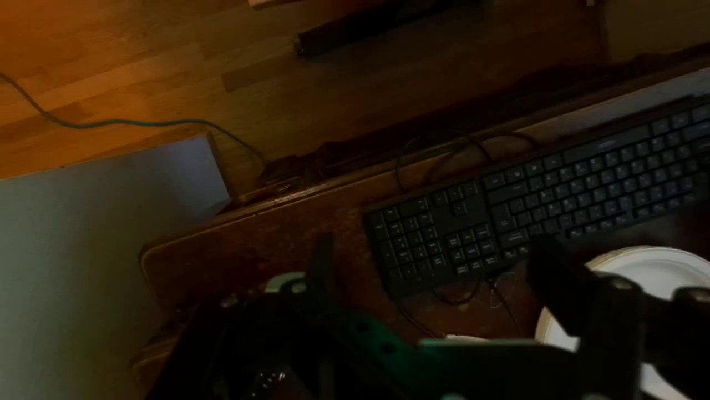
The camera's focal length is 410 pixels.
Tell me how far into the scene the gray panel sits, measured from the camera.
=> 24.0 in
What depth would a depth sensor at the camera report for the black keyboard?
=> 19.6 in
